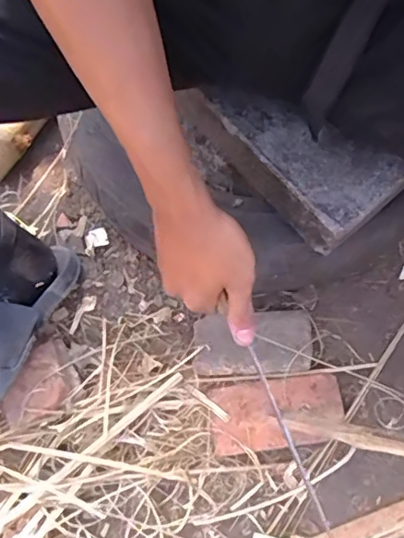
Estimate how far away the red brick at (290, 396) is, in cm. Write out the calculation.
Edges: (211, 425), (343, 407)
Actual span ≈ 17.6 cm
Span in the image = √((343 − 211)² + (425 − 407)²) = 133 px
Focal length ≈ 560 px
Distance from the camera = focal length × actual span ÷ span in the image = 560 × 17.6 ÷ 133 = 74.1 cm
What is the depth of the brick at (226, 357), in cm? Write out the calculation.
Edges: (193, 344), (312, 339)
Actual span ≈ 16.1 cm
Span in the image = √((312 − 193)² + (344 − 339)²) = 119 px
Distance from the camera = focal length × actual span ÷ span in the image = 560 × 16.1 ÷ 119 = 75.8 cm
